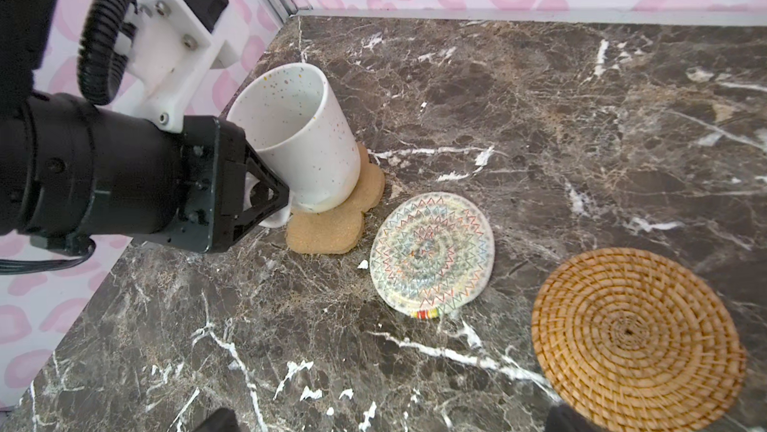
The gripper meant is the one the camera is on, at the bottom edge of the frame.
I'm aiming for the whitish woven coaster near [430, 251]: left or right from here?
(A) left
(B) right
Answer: B
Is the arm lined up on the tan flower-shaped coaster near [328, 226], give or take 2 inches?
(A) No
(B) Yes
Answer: A
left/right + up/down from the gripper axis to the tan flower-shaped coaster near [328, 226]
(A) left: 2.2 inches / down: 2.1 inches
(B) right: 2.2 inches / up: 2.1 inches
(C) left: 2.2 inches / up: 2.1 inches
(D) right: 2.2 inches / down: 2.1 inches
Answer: A
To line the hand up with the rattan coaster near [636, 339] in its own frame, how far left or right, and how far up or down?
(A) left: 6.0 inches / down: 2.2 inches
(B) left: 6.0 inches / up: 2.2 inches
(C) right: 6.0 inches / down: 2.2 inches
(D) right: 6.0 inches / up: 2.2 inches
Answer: C
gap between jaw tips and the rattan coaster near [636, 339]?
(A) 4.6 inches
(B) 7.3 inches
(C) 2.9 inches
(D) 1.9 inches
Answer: B
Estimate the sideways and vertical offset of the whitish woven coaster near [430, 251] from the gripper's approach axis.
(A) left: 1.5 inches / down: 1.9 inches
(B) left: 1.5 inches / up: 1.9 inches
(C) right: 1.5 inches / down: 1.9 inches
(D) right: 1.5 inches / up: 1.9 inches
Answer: C
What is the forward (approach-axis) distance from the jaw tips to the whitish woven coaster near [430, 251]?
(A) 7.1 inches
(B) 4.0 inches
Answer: A
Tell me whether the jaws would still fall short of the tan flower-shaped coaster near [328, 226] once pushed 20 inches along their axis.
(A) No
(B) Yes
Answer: A
